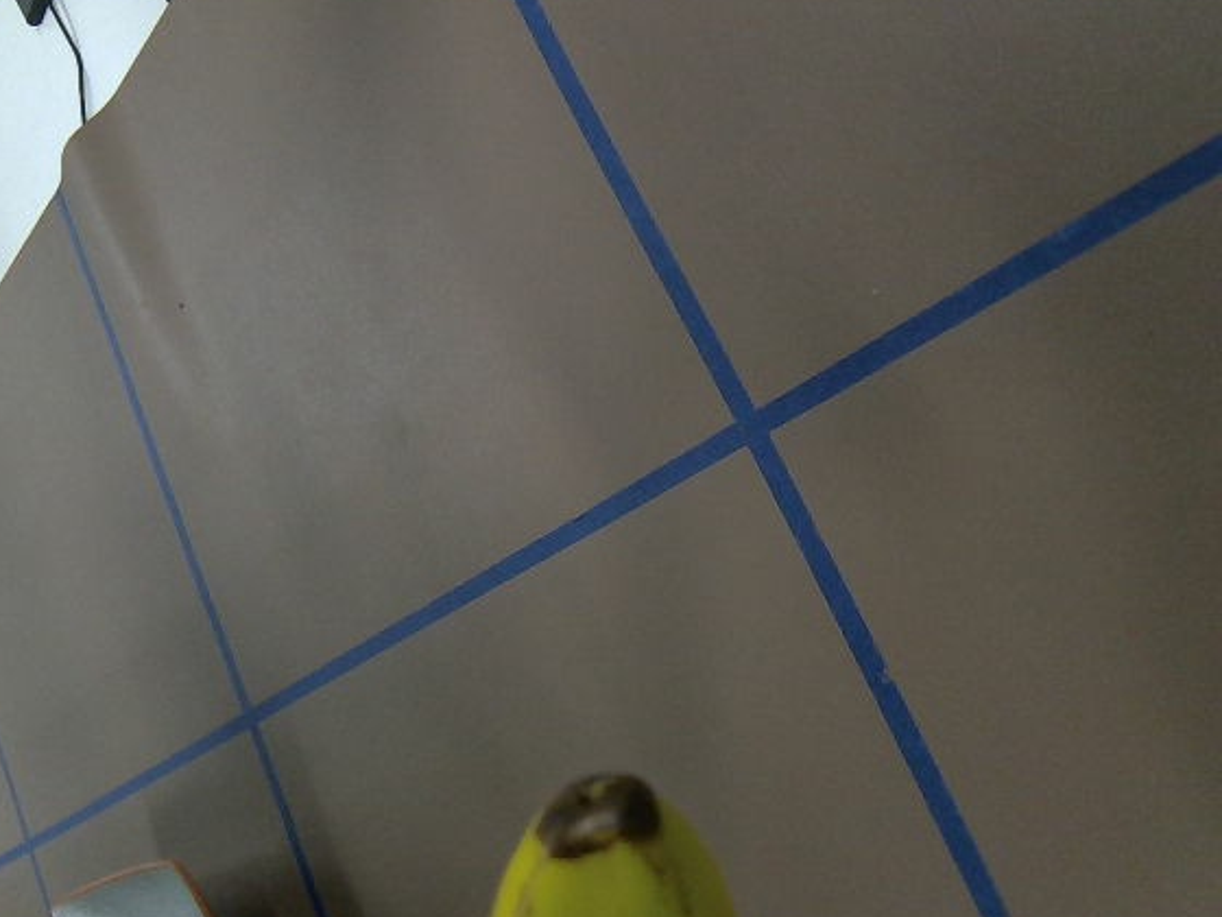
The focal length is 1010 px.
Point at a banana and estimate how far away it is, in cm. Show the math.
Position in the image: (614, 891)
Opposite edges: (502, 877), (721, 877)
Size in pixels = 721 − 502 = 219 px
True size ≈ 3.1 cm
Depth = focal length × true size / size in pixels = 1010 × 3.1 / 219 = 14.3 cm
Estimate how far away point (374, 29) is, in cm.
49.6
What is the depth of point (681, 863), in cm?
13.5
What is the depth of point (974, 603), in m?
0.341
